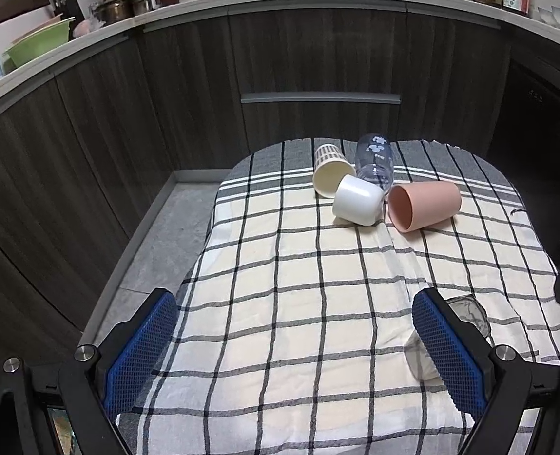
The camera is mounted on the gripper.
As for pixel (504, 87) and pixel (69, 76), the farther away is pixel (504, 87).
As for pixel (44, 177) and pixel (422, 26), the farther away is pixel (422, 26).
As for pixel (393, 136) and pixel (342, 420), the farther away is pixel (393, 136).
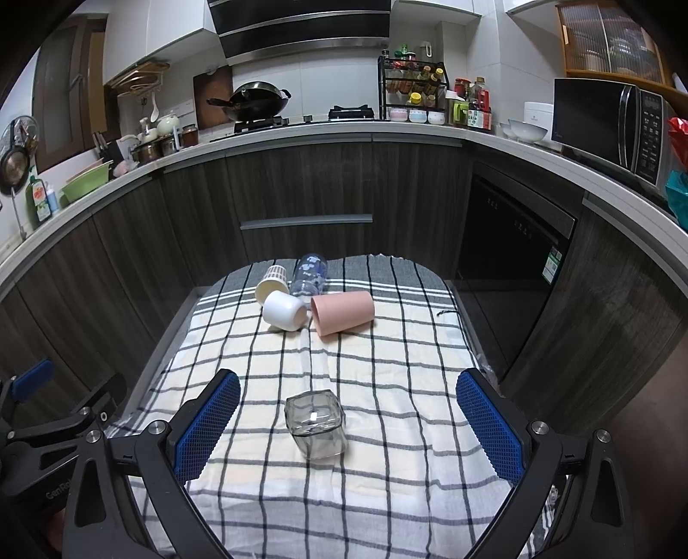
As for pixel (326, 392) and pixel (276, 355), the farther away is pixel (276, 355).
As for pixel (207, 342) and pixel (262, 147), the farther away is pixel (262, 147).
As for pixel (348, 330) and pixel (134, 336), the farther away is pixel (134, 336).
